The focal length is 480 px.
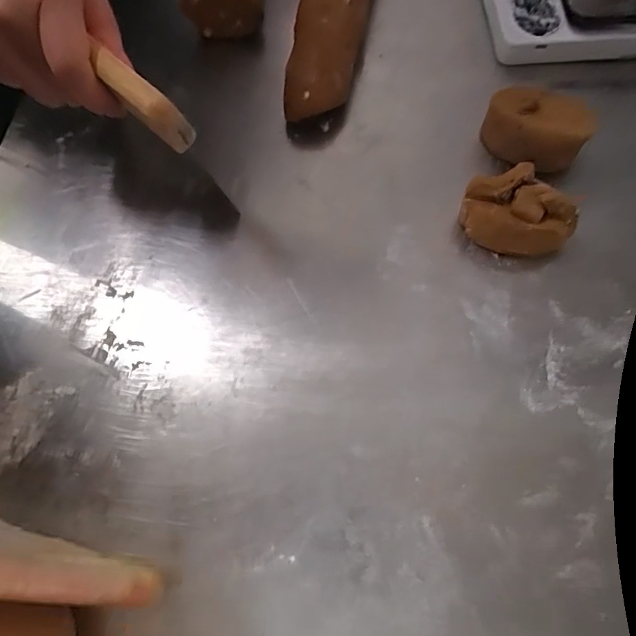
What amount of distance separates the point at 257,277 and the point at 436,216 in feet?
0.426

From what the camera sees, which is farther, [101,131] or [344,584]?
[101,131]

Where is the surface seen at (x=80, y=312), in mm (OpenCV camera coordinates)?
(-155, -3, 313)

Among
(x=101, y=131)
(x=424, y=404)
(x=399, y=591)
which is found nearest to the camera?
(x=399, y=591)

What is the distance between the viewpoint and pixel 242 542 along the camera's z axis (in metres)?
0.262

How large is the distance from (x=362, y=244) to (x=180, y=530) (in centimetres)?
20.8

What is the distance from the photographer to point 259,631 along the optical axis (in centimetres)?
24.5

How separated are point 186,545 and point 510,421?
0.195 meters

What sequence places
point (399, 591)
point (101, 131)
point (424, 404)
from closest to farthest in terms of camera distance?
point (399, 591) → point (424, 404) → point (101, 131)

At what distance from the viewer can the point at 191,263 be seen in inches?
12.77

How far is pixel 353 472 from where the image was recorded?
10.66 inches

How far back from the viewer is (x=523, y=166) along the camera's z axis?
0.963 ft

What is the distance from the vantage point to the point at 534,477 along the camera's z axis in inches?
10.47

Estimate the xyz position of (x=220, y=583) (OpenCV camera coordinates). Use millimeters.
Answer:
(-52, 141, 255)

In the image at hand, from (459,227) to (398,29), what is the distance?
0.684ft

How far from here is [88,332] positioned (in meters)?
0.310

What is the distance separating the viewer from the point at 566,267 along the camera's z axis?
1.039 ft

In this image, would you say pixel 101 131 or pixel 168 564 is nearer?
pixel 168 564

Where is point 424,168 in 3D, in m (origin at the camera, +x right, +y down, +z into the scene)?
(0.077, -0.109, 0.349)

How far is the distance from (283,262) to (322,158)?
4.02 inches

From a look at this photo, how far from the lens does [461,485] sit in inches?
10.49

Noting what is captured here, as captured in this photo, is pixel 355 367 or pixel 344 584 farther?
pixel 355 367

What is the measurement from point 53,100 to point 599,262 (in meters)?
0.350
